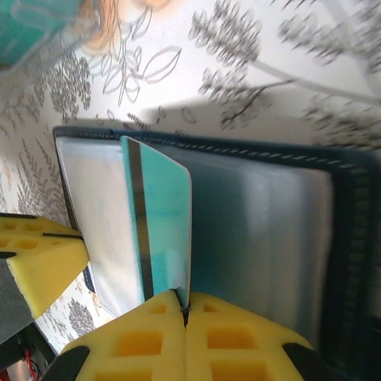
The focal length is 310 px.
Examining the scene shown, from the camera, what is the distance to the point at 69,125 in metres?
0.165

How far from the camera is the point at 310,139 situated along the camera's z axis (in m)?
0.076

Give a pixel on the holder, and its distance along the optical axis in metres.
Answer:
[357, 230], 0.070 metres

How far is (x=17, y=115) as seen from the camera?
221mm

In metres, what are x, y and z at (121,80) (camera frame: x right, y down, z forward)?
(-0.027, -0.044, 0.122)

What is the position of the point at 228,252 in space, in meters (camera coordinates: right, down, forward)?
(0.011, 0.019, 0.093)

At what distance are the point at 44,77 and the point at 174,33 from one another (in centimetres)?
10.9

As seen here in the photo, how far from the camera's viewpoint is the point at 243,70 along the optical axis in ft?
0.275

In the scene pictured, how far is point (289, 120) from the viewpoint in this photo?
78mm

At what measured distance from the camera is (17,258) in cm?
13.7

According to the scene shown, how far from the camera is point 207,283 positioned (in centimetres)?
10.2

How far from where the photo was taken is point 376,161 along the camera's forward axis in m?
0.067

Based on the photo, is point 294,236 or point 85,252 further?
point 85,252

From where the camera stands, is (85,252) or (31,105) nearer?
(85,252)

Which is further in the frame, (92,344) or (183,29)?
(183,29)

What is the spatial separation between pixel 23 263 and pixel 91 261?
40mm

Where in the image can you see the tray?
(44,27)

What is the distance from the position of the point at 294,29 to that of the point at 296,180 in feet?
0.115

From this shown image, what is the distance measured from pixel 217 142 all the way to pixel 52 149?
13.4cm
